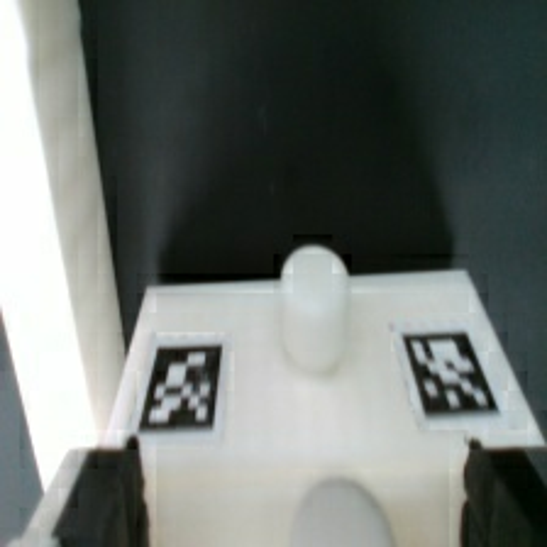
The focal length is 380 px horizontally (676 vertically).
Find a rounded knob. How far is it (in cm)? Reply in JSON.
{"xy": [311, 306], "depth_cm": 9.6}
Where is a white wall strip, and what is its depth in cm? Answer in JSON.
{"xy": [50, 245], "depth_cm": 10.1}
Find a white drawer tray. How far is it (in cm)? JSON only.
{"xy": [306, 404], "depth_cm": 9.4}
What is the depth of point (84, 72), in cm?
11.5
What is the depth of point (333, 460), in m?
0.09
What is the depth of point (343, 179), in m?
0.13
